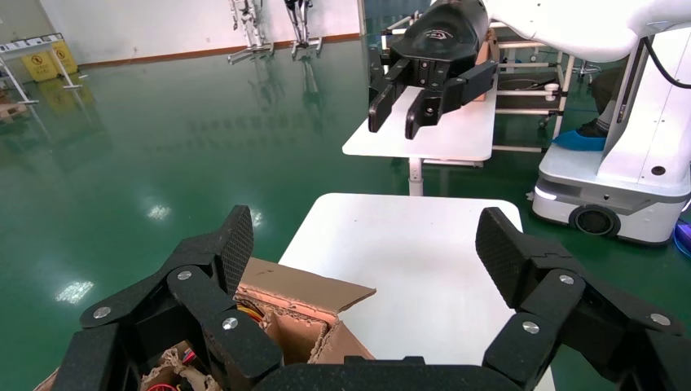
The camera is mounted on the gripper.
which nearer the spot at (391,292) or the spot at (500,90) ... spot at (391,292)
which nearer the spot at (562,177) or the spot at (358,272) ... spot at (358,272)
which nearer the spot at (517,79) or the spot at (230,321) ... spot at (230,321)
